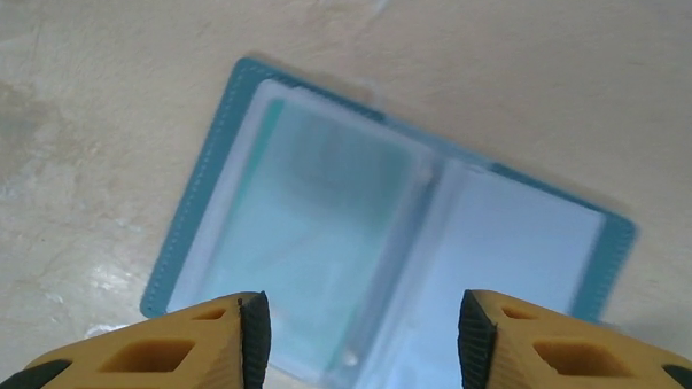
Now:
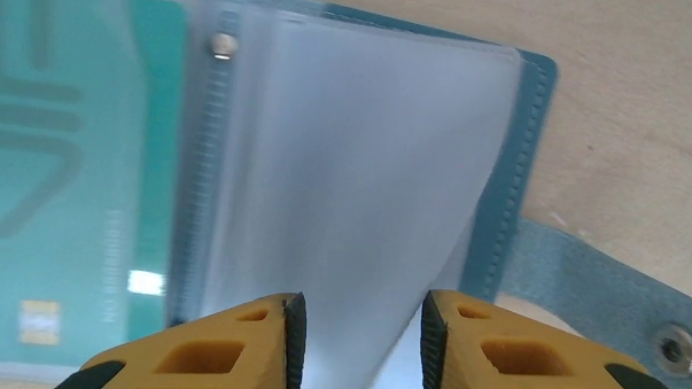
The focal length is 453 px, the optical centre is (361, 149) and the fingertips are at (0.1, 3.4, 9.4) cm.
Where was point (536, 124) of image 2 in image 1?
[617, 264]
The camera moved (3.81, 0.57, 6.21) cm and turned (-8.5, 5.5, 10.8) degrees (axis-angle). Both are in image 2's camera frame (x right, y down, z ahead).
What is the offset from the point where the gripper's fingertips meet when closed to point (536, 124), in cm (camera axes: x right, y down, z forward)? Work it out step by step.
Match in image 1: (617, 264)
Lens distortion: small, but the parallax is too slight for a reliable depth
Depth ≈ 11.4 cm
Right of the camera = (x - centre x) * depth / focal length = (536 - 361) * 11.4 / 453 = 4.4 cm
Down from the camera = (y - centre y) * depth / focal length = (124 - 149) * 11.4 / 453 = -0.6 cm
From the fingertips = (right, down, depth) - fingertips = (4.4, -0.6, 11.4) - (0.1, 3.4, 9.4) = (4.3, -4.0, 2.0) cm
Would closing now pinch that exact spot? no
